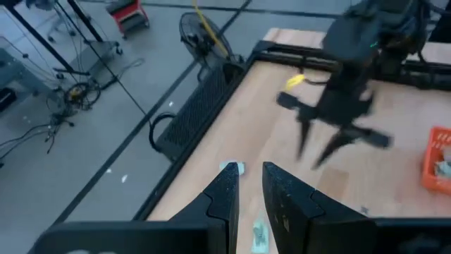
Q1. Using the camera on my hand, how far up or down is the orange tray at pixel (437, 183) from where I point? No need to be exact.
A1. 6in down

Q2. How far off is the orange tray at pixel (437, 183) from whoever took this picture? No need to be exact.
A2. 15in

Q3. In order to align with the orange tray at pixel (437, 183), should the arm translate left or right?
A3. right

